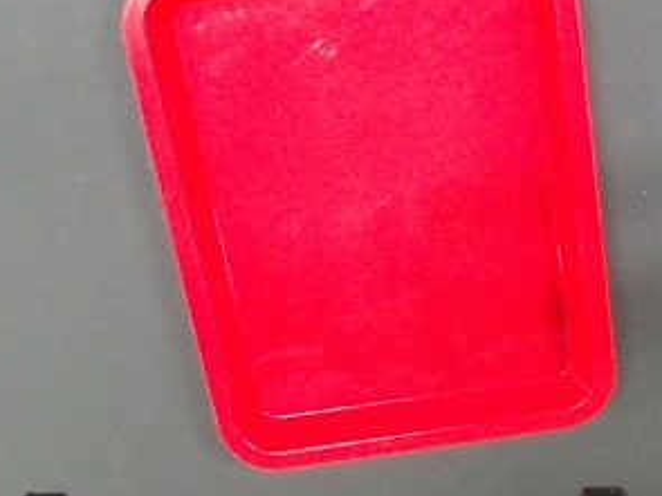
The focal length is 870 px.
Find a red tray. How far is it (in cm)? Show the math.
Position in the image: (364, 97)
Opposite edges: (172, 228), (594, 155)
Span in pixels = √((594 - 172)² + (228 - 155)²) = 428 px
True span ≈ 26.7 cm
Depth = focal length × true span / span in pixels = 870 × 26.7 / 428 = 54.3 cm
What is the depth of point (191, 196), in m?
0.548
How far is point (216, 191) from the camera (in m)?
0.563
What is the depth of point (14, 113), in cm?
54.9
